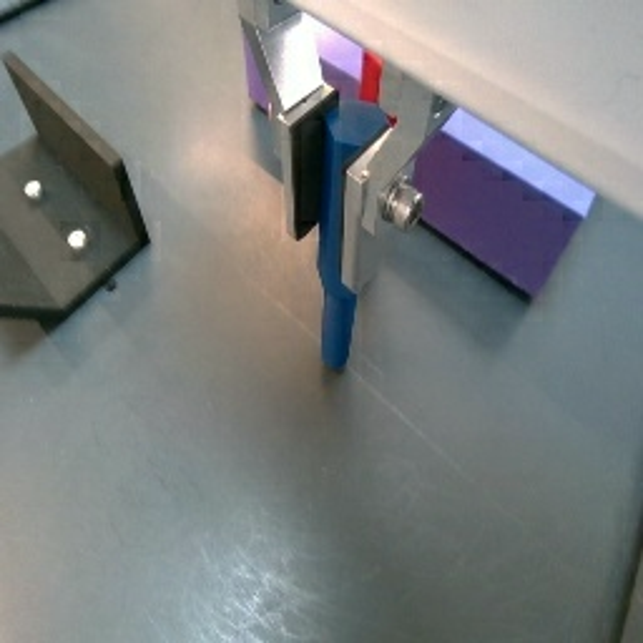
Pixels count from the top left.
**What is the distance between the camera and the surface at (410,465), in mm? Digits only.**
186

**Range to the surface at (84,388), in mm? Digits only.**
200

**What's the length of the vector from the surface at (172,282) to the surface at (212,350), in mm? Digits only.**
45

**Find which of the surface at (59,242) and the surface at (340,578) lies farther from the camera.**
surface at (59,242)

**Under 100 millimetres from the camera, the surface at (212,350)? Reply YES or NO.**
NO

